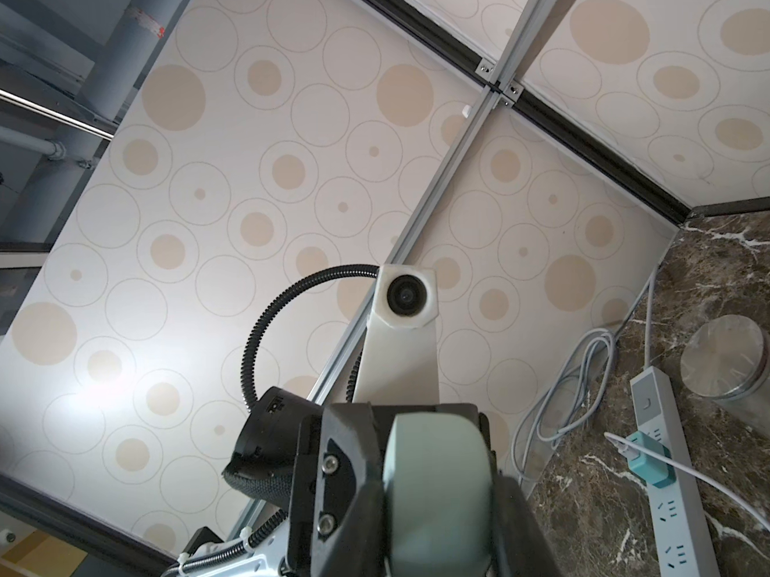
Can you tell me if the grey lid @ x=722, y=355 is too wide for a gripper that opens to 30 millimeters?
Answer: yes
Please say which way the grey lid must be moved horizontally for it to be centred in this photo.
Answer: left
